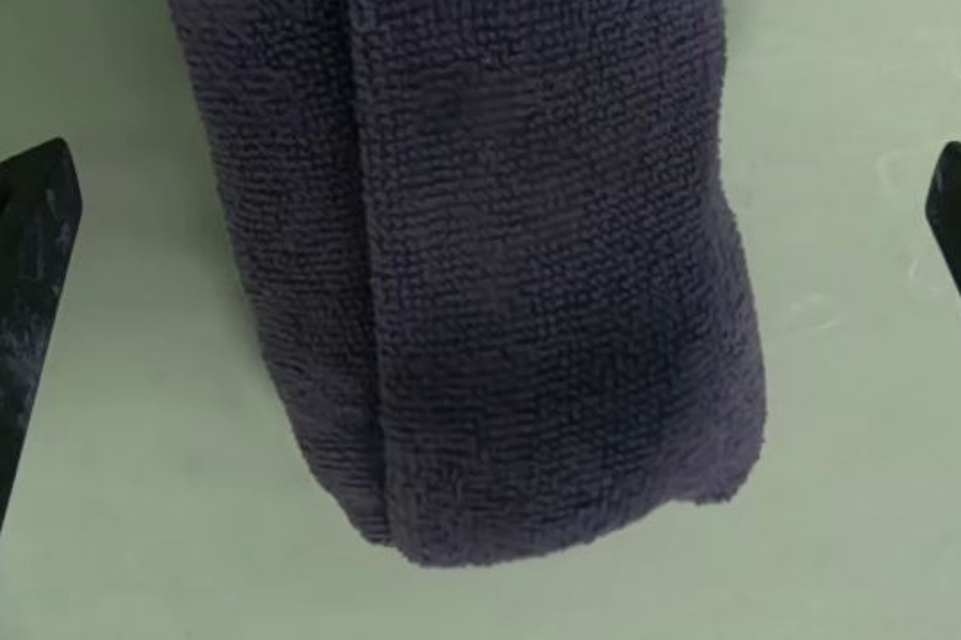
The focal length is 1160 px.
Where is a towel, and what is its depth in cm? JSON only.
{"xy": [502, 93], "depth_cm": 11.8}
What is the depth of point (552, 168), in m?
0.122
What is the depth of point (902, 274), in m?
0.173
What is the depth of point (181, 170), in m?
0.161
